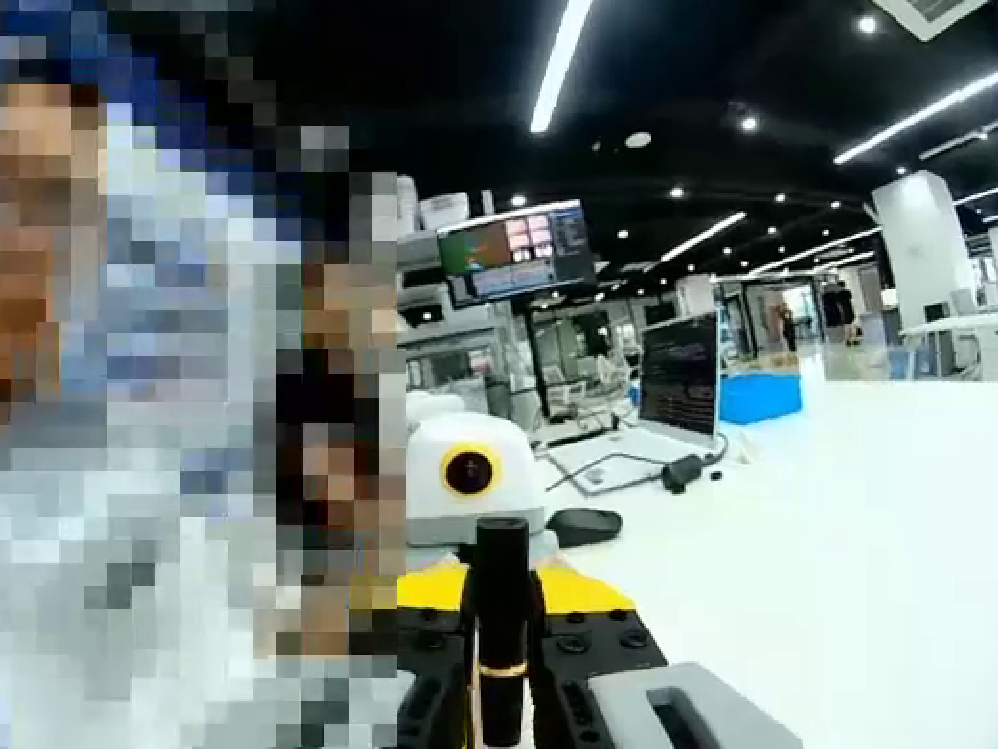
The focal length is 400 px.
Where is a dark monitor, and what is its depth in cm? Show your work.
Position in the image: (521, 251)
Edges: (444, 268), (586, 239)
Apparent size = √((586 − 444)² + (268 − 239)²) = 145 px
Actual size ≈ 59.3 cm
Depth = focal length × actual size / apparent size = 400 × 59.3 / 145 = 163.6 cm
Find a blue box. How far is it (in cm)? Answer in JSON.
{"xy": [751, 399], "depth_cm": 84.9}
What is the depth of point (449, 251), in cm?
156.8
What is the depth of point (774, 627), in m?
0.216
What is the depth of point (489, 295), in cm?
160.9
